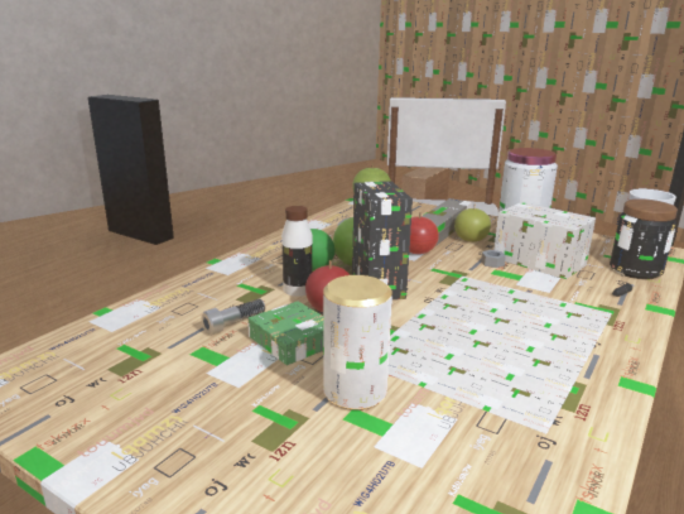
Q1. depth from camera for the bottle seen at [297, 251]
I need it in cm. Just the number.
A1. 78.5

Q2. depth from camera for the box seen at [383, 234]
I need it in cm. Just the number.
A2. 76.1

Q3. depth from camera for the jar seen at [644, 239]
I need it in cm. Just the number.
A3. 85.3

